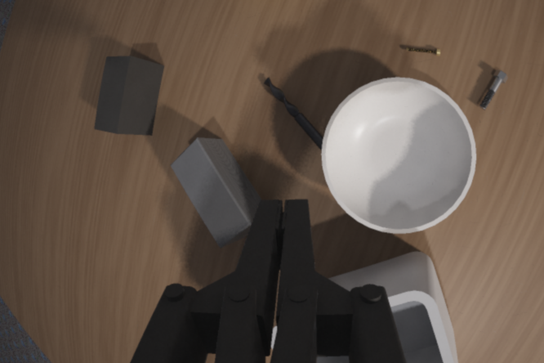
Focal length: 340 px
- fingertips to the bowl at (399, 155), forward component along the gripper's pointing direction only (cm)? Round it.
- Roughly 14 cm
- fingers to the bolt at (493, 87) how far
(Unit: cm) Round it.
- Roughly 20 cm
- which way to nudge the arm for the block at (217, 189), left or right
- Left
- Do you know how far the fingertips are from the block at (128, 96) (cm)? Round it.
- Roughly 26 cm
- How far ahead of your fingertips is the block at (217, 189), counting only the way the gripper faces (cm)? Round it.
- Roughly 13 cm
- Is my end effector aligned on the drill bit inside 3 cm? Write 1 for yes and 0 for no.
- 1
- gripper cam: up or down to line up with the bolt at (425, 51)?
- Up
